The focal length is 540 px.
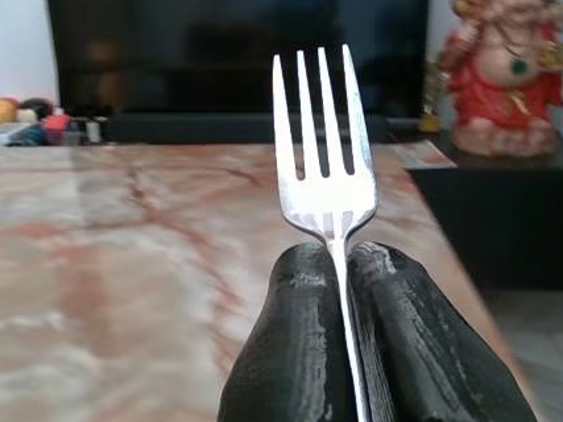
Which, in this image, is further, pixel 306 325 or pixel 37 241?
pixel 37 241

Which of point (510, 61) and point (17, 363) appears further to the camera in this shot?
point (510, 61)

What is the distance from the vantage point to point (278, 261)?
0.317 feet

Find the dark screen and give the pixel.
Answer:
(231, 0)

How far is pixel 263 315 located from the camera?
0.079 metres

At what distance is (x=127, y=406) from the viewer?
1.001 feet

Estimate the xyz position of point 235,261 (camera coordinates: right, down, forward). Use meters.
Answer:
(-0.040, 0.044, 0.471)

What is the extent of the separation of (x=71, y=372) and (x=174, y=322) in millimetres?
76

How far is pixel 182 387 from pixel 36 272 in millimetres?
218

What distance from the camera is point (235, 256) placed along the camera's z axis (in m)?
0.480

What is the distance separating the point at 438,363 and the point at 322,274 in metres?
0.025

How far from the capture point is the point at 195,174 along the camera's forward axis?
0.727m

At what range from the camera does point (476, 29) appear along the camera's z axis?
1.308m

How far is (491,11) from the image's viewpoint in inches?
50.85

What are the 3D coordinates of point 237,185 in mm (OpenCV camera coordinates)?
(-54, -32, 673)

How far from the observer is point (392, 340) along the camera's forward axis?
7.0 cm

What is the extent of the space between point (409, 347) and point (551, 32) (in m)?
1.472

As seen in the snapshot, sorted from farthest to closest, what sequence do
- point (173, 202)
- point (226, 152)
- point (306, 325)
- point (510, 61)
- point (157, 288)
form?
point (510, 61) → point (226, 152) → point (173, 202) → point (157, 288) → point (306, 325)

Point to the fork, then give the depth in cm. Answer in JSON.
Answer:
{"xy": [328, 199], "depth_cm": 12.5}
